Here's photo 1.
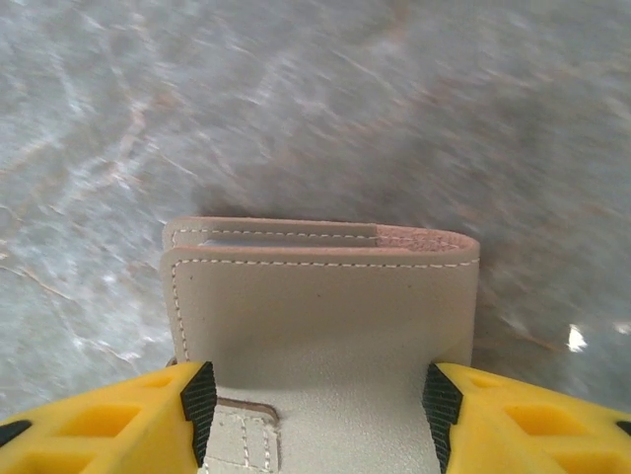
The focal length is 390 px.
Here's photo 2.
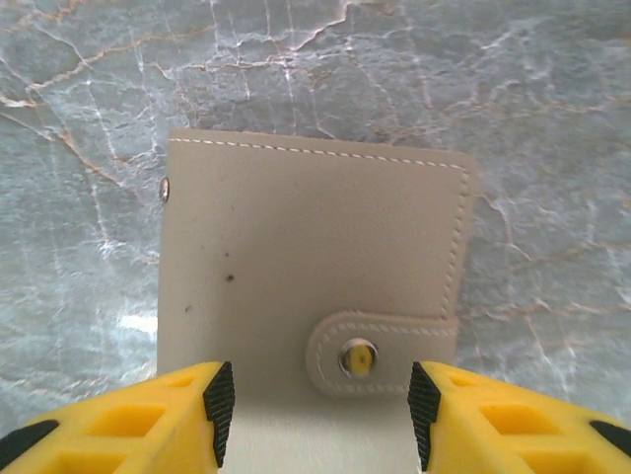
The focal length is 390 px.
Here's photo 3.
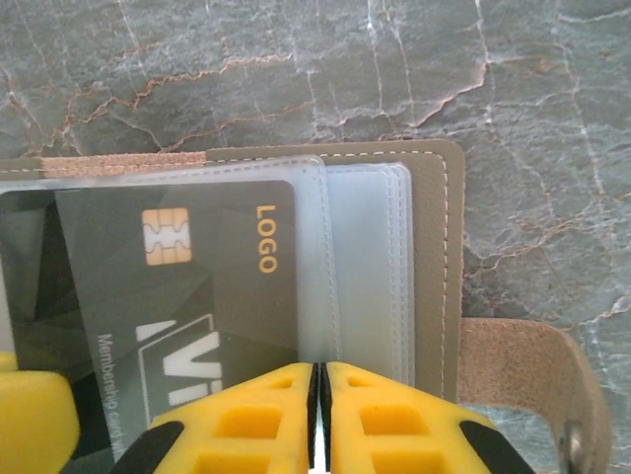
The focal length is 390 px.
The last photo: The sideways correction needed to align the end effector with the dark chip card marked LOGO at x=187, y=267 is 3.0 centimetres left.
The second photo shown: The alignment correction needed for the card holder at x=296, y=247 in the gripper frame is 0.6 centimetres left and 2.7 centimetres up.
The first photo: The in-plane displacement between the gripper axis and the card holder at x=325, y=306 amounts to 0.1 centimetres right and 1.9 centimetres up.
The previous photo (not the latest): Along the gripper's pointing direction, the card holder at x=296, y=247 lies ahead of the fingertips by 1.6 centimetres.
